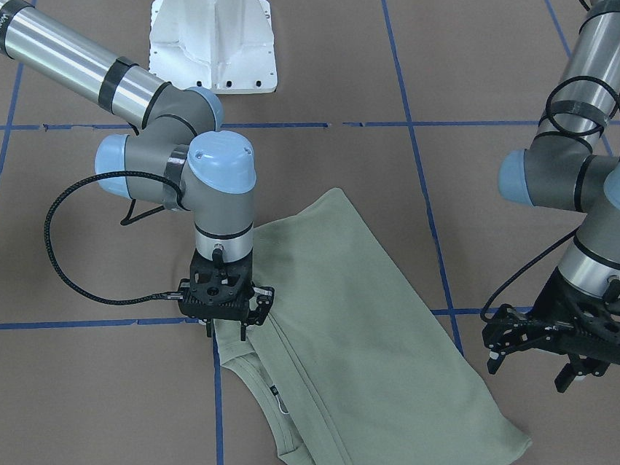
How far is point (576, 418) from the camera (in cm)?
79.2
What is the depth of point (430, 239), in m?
0.919
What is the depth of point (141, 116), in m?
0.688
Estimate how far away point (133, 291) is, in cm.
84.8
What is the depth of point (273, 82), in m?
1.036
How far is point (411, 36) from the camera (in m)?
1.125
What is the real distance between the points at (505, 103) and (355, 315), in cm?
59.8
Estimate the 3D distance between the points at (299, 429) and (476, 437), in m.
0.257
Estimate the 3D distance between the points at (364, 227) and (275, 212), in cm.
16.4
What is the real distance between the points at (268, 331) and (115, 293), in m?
0.264
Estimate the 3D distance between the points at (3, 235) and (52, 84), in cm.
34.3
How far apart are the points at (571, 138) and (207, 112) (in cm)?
48.4
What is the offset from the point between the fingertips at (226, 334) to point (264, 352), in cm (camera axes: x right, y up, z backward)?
6.0, -3.1, -1.6
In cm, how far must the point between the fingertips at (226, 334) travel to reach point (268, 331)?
7.4
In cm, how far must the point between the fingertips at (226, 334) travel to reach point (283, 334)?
9.7
